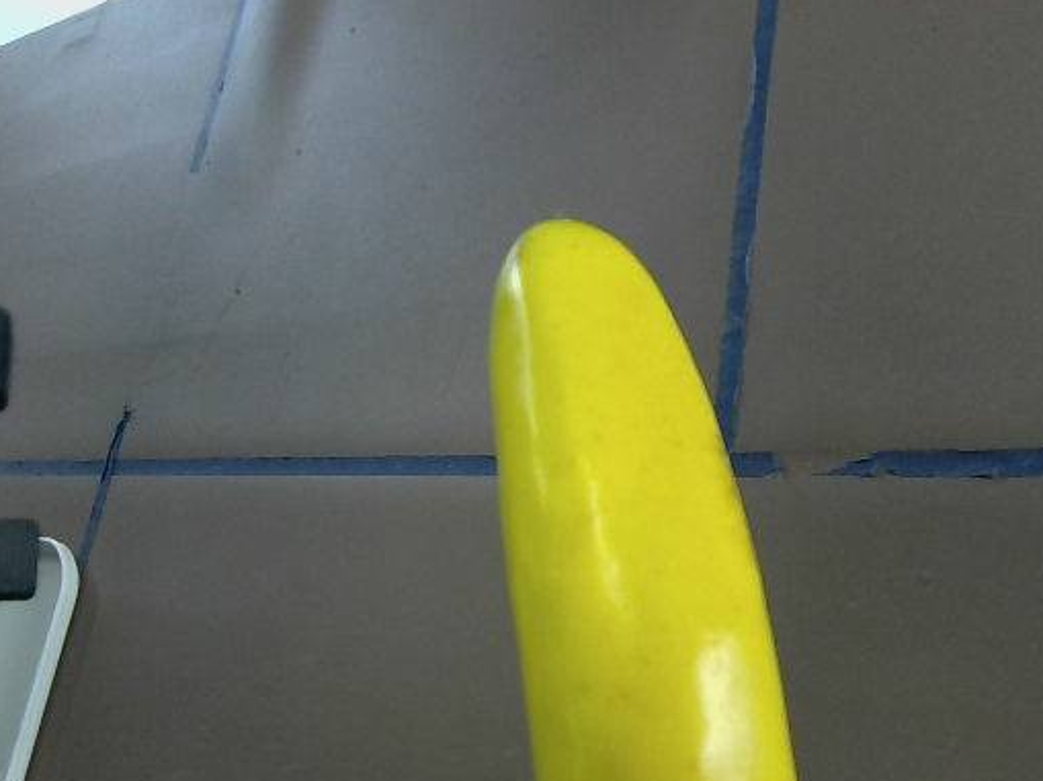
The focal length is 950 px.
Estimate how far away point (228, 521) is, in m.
0.51
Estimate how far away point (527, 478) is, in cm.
14.4
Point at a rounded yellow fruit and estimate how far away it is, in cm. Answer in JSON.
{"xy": [656, 710], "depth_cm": 12.4}
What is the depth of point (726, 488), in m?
0.15
